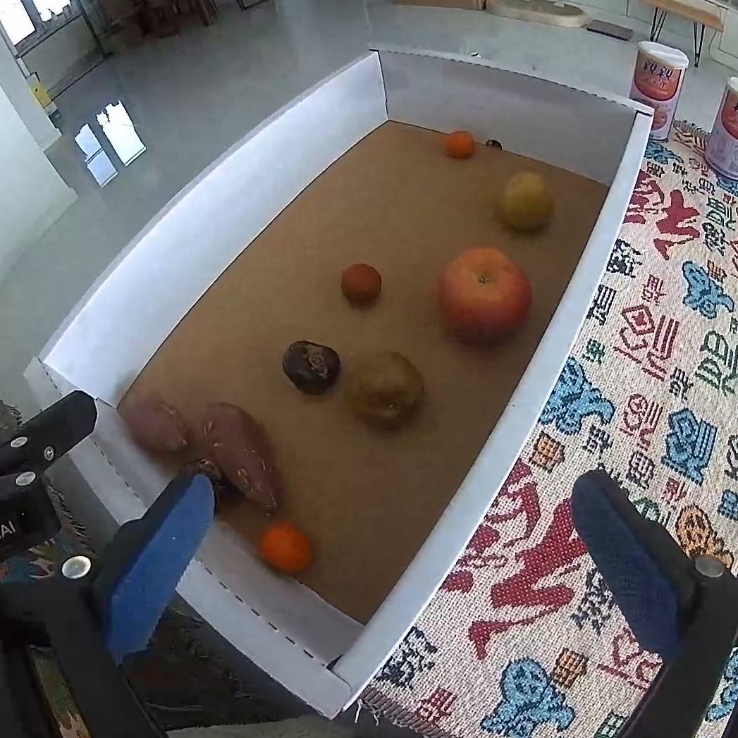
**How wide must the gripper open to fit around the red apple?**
Approx. 6.4 centimetres.

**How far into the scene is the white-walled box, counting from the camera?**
Approx. 40.4 centimetres.

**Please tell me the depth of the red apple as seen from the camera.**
Approx. 27.6 centimetres.

